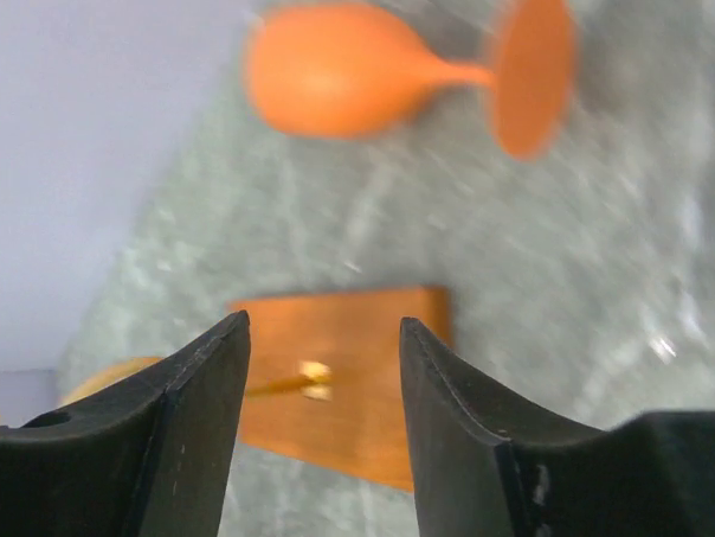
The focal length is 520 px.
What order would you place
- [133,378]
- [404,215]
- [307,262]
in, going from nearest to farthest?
1. [133,378]
2. [404,215]
3. [307,262]

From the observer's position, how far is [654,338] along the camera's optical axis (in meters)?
0.231

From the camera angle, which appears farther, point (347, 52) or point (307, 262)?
point (307, 262)

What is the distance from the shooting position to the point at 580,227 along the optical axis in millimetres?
252

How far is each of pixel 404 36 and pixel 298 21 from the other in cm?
6.6

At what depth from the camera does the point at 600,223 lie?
24.5cm

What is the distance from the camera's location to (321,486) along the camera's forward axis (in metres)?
0.393

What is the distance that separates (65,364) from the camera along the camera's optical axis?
0.857 metres

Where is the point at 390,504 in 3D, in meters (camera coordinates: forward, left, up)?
(0.343, -0.021, -0.156)

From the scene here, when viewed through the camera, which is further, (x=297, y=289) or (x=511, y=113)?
(x=297, y=289)

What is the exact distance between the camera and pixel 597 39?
0.244 meters

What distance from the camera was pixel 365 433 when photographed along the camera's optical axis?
1.084 feet

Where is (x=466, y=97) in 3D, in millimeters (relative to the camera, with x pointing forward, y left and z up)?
(294, -62, 98)

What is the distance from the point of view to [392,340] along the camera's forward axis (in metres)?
0.314

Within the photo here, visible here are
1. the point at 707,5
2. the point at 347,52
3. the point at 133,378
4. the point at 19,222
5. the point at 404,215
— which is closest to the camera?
the point at 133,378

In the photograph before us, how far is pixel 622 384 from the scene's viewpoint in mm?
240

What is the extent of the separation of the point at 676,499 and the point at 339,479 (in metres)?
0.374

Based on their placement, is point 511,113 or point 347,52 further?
point 347,52

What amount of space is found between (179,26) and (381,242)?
0.899 feet

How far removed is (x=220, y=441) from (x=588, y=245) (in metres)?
0.201

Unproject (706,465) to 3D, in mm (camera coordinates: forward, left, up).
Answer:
(32, -21, -12)

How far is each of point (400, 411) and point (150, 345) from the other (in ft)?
1.326

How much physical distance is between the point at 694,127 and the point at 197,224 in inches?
16.97
